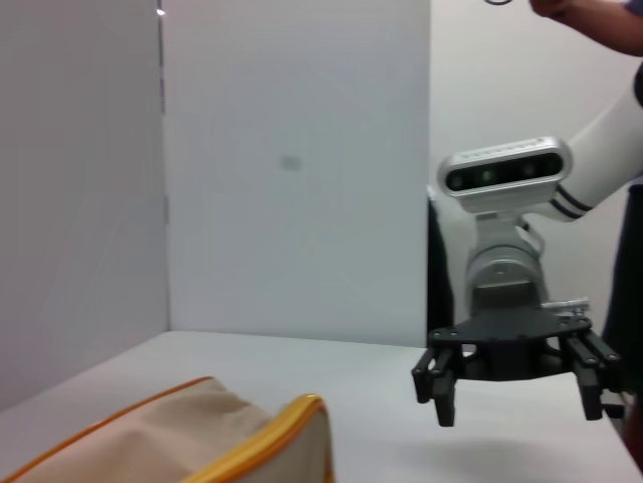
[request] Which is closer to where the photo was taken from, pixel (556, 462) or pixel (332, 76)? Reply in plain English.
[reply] Looks like pixel (556, 462).
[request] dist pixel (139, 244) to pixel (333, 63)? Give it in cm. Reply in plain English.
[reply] My estimate is 37.1 centimetres.
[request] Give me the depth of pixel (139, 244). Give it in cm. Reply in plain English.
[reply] Estimated at 86.6 centimetres.
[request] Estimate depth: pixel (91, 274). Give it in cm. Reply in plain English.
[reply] I'd estimate 79.9 centimetres.
